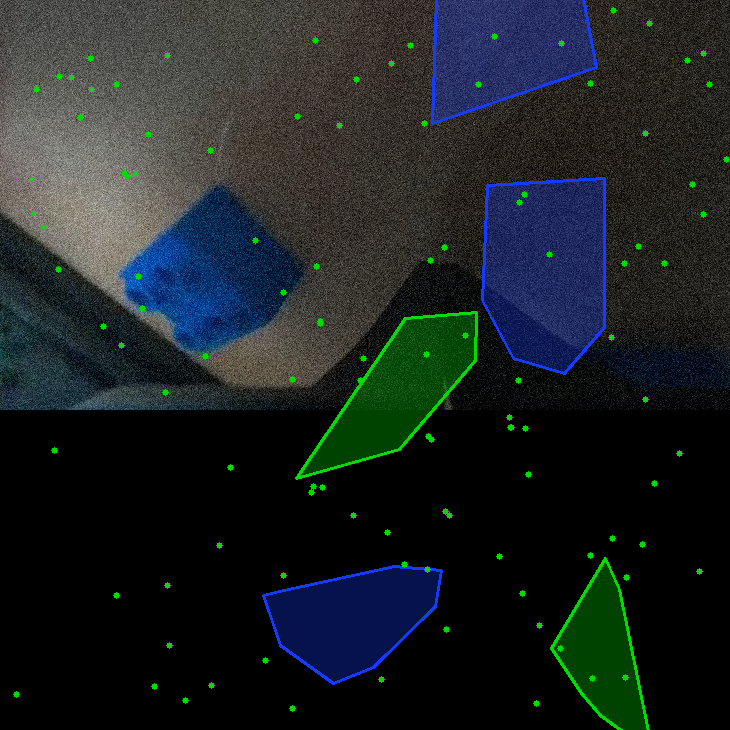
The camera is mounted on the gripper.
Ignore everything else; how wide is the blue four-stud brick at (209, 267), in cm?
3.4

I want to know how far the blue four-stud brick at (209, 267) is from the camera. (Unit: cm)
11.4

